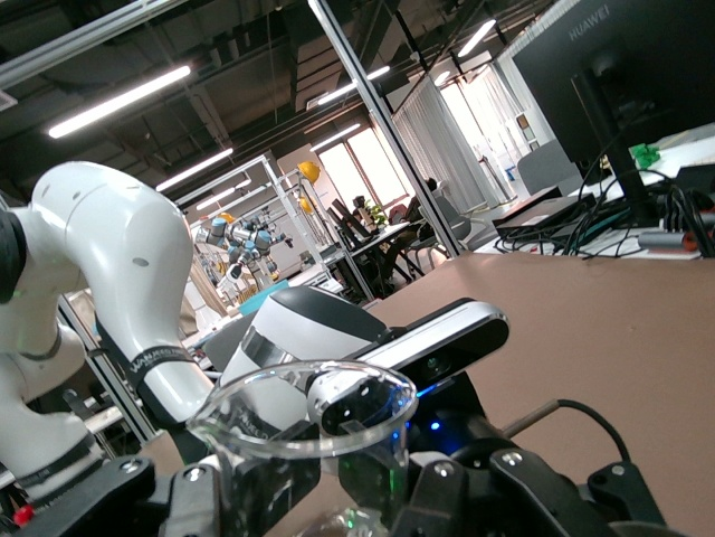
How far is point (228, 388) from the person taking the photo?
0.438 ft

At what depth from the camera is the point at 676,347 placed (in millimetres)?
468

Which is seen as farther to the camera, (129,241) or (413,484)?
(129,241)

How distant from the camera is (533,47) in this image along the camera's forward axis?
3.306ft

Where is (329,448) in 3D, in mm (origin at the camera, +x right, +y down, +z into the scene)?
(-7, 40, 98)

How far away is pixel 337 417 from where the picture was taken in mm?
134

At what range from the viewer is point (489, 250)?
1.313 m

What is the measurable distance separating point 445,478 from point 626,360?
1.576 ft

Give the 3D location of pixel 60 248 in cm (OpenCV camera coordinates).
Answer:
(-32.3, -2.3, 46.2)

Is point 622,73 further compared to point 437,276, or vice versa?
point 437,276

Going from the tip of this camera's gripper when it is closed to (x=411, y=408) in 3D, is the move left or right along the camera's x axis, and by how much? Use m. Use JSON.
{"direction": "right", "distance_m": 0.024}

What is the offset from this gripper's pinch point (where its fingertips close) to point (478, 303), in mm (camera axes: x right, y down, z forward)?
(74, -42, 67)

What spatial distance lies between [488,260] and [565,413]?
2.550ft

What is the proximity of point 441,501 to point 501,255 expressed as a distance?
1.158 meters

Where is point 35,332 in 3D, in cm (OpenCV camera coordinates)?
(-46.0, 8.8, 60.7)

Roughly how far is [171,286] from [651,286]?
63.3 cm

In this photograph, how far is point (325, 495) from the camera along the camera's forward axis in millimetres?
101

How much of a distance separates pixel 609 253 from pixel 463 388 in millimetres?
728

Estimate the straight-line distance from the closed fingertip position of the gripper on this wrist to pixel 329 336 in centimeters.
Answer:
15.6

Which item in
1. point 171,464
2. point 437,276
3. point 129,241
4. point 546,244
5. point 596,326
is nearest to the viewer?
point 129,241

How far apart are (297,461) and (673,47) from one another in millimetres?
928

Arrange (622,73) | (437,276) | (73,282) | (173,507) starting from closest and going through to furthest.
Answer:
(173,507) → (73,282) → (622,73) → (437,276)

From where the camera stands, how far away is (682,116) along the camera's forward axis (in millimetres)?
780

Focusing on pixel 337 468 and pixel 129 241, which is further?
pixel 129 241

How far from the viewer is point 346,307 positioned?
1.091ft

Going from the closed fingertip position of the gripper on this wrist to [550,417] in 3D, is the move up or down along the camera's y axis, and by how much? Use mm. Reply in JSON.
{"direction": "down", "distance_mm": 101}

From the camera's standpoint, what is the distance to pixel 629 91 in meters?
0.842
